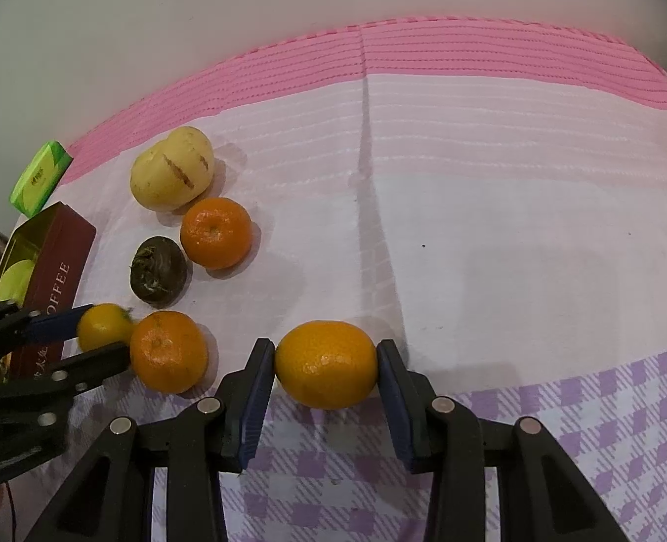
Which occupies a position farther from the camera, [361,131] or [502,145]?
[361,131]

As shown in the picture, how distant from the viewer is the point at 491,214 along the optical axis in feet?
0.483

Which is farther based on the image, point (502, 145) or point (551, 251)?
point (502, 145)

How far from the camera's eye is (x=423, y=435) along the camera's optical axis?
0.069 m

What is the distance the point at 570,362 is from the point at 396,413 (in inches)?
3.71

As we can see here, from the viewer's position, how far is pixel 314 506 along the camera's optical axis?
0.345 feet

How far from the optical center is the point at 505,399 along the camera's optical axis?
0.343ft

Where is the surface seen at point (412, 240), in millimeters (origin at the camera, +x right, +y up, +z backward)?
(39, 15, -148)

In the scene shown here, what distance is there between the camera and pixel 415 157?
0.175m

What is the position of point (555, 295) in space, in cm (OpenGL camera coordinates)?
(11.0, -1.2, -12.1)

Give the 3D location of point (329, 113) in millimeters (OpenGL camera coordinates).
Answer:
(-2, 123, -216)

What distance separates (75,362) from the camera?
98mm

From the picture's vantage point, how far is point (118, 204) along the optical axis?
23.9 cm

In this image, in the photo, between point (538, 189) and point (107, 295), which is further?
point (107, 295)

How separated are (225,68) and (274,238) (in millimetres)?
299

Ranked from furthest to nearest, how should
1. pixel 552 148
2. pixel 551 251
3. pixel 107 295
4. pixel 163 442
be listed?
pixel 107 295, pixel 552 148, pixel 551 251, pixel 163 442

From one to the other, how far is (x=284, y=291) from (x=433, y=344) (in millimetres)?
79

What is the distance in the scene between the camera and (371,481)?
0.106 m

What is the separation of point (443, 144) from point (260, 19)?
1.001 ft

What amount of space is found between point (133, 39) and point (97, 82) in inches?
4.42

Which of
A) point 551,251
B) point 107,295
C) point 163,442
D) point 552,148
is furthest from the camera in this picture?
point 107,295

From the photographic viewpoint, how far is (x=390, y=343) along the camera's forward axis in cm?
11.3

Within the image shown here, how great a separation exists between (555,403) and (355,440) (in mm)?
93
